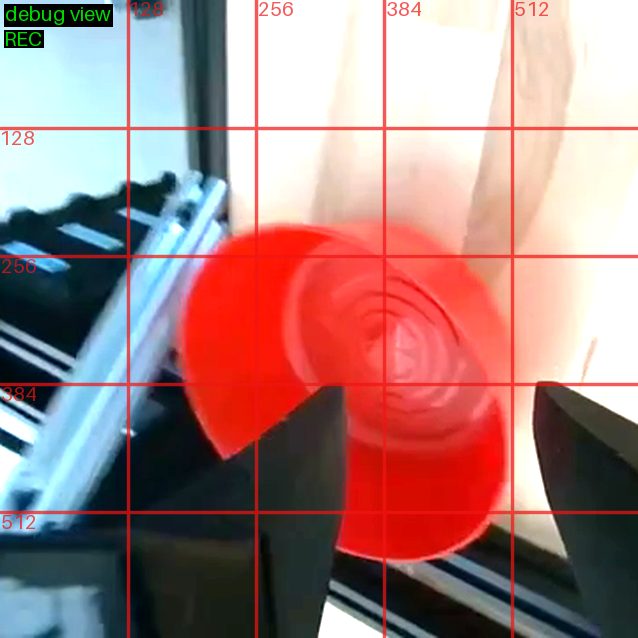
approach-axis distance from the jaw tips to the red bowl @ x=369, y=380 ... 109 mm
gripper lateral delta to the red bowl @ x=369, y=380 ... Left: 23 mm
